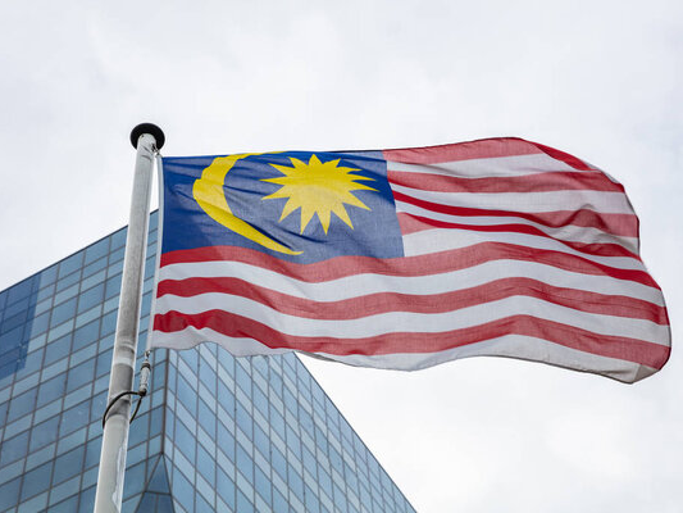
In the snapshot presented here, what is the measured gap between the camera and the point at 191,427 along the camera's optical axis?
39.2 meters

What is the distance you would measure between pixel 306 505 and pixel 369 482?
48.8 ft

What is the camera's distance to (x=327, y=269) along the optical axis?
13.4m

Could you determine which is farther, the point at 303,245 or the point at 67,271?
the point at 67,271

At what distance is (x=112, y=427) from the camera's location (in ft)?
31.0

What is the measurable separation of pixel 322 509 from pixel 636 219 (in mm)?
39645

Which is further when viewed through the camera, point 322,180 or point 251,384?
point 251,384

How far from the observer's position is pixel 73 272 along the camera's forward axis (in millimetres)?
50984

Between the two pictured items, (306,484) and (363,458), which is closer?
(306,484)

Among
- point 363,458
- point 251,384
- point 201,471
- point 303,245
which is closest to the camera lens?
point 303,245

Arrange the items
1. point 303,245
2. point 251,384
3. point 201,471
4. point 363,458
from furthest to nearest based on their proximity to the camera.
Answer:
point 363,458
point 251,384
point 201,471
point 303,245

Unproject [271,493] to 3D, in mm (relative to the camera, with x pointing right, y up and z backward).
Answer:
(-3230, -10834, -44619)

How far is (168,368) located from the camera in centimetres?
3973

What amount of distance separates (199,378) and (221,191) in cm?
2947

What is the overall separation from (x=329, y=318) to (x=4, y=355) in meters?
40.8

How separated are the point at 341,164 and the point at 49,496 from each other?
2910 cm

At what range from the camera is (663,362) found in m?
13.4

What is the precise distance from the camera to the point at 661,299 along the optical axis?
1393cm

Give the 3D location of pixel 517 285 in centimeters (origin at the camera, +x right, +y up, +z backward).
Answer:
(245, -40, -1365)

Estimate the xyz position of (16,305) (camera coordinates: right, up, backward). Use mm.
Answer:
(-17587, -2666, -52440)

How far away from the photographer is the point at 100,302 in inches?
1866

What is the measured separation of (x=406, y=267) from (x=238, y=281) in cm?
246

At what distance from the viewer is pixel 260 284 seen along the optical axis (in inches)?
509
